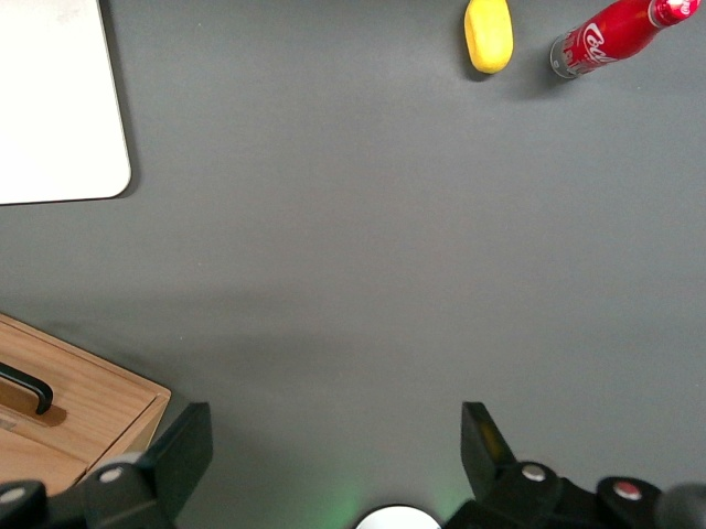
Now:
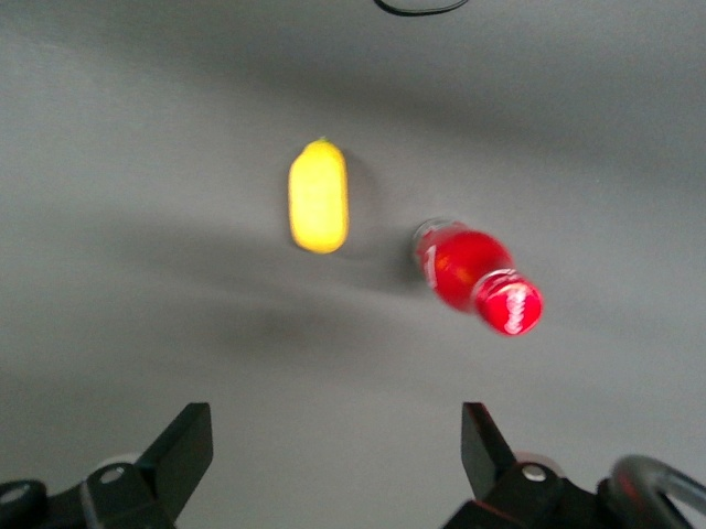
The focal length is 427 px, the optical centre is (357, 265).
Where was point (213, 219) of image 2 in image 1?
[408, 74]
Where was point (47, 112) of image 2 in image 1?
[284, 26]
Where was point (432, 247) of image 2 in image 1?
[591, 24]
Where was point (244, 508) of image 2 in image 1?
[460, 291]
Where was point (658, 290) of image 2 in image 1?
out of view
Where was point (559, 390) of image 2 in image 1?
[678, 145]
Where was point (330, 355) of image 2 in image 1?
[505, 157]
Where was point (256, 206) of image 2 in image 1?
[436, 57]
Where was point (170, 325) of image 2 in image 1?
[389, 161]
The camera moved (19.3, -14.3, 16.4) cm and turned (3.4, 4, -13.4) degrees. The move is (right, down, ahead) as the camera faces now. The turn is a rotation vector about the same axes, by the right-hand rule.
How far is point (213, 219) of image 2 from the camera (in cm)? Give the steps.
Match in image 1: (408, 74)
Lens distortion: small
Corrected for the turn = (408, 74) rotated by (-3.4, -4, 13.4) degrees = (416, 118)
Parallax in x = 416 - 213 = 203 px
Pixels from centre = 416 - 357 = 59 px
Depth = (focal length * move right - pixels from centre * move ahead) / parallax = (427 * 19.3 - 59 * 16.4) / 203 = (8241.1 - 967.6) / 203 = 7273.5 / 203 = 35.8 cm
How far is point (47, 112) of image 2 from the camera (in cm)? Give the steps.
Match in image 1: (284, 26)
Lens distortion: small
Corrected for the turn = (284, 26) rotated by (-3.4, -4, 13.4) degrees = (310, 43)
Parallax in x = 310 - 47 = 263 px
Pixels from centre = 310 - 357 = -47 px
Depth = (focal length * move right - pixels from centre * move ahead) / parallax = (427 * 19.3 - (-47) * 16.4) / 263 = (8241.1 - (-770.8)) / 263 = 9011.9 / 263 = 34.3 cm
